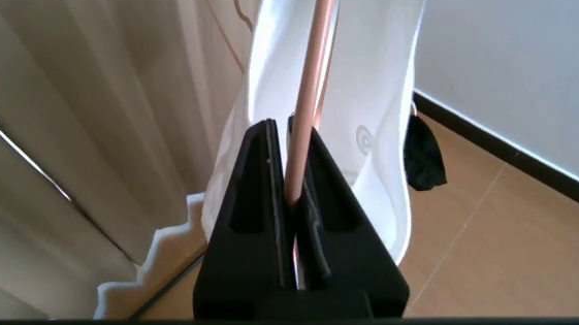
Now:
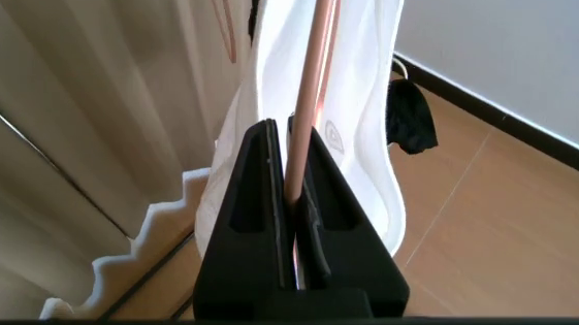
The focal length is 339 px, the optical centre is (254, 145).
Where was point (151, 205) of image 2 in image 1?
[157, 231]
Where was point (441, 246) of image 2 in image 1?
[450, 285]
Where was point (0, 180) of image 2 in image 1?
[12, 206]
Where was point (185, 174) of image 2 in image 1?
[189, 197]
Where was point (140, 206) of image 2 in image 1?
[144, 229]
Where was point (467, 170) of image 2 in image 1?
[478, 207]
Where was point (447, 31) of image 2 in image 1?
[458, 67]
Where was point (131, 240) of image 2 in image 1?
[137, 267]
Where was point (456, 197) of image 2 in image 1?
[467, 235]
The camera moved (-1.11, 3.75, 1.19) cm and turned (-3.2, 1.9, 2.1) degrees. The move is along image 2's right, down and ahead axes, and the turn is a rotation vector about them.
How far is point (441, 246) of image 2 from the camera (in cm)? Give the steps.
In image 1: (450, 285)
Lens distortion: small
Corrected for the turn = (450, 285) rotated by (3.2, -1.9, -2.1) degrees = (436, 254)
Shift in y = 254 − 246 = 8 px, too small to triangulate
Estimated depth ≈ 123.8 cm
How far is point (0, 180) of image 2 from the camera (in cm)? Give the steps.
In image 1: (12, 206)
Lens distortion: small
Corrected for the turn = (12, 206) rotated by (3.2, -1.9, -2.1) degrees = (-1, 197)
Shift in y = 197 − 180 = 17 px
Pixels from centre = 197 − 145 = 52 px
Depth = (focal length × move down − pixels from centre × move ahead) ÷ shift = (339 × 3.75 − 52 × 1.19) ÷ 17 = (1271.25 − 61.88) ÷ 17 = 1209.37 ÷ 17 = 71.1 cm
